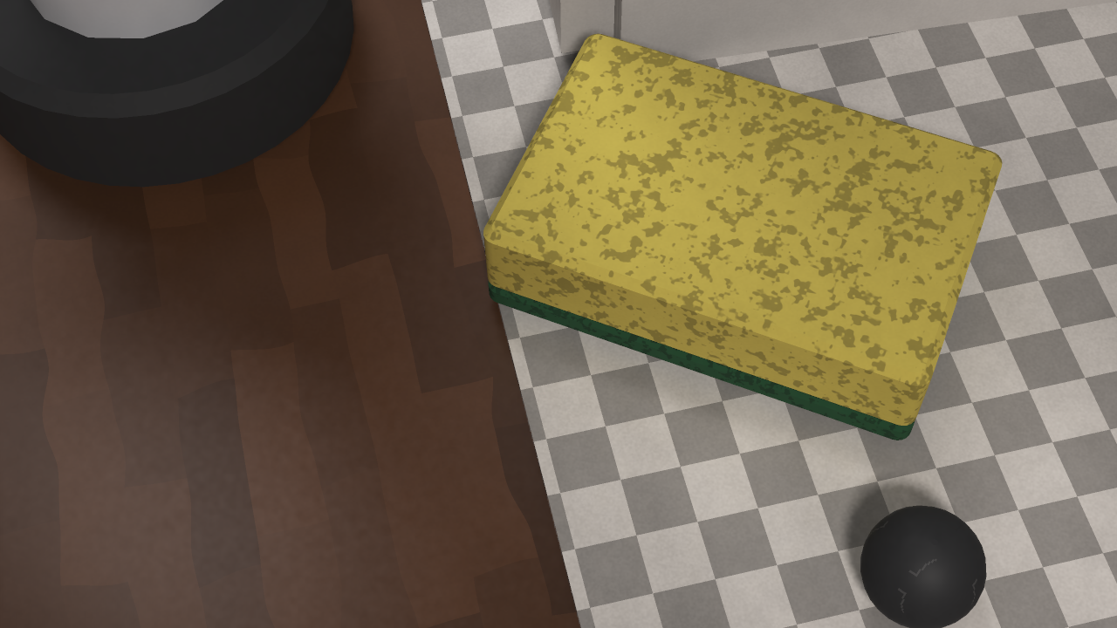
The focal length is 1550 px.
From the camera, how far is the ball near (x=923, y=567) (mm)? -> 307 millimeters.
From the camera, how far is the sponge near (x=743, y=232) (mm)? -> 347 millimeters.
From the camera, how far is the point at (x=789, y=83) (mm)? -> 406 millimeters.
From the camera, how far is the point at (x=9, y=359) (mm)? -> 367 millimeters.
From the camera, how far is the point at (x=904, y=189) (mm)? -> 352 millimeters.
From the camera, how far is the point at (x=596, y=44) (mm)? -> 377 millimeters.
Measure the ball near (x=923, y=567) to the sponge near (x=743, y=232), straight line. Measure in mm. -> 85 millimeters.
